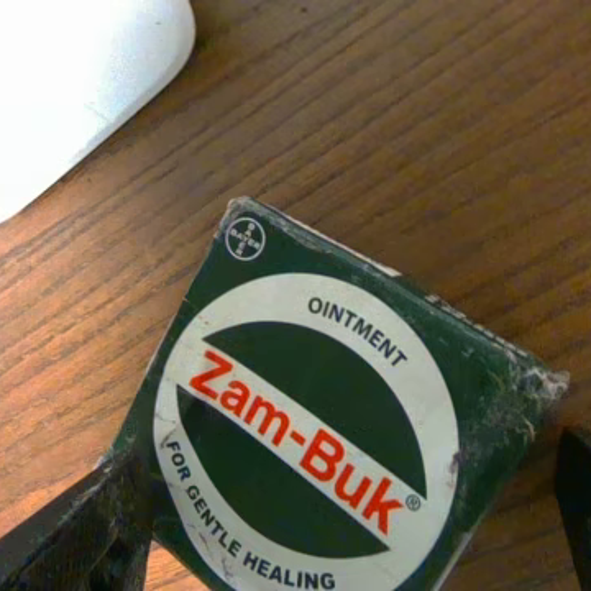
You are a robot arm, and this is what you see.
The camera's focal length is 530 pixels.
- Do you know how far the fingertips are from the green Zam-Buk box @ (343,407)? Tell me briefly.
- My estimate: 1.8 centimetres.
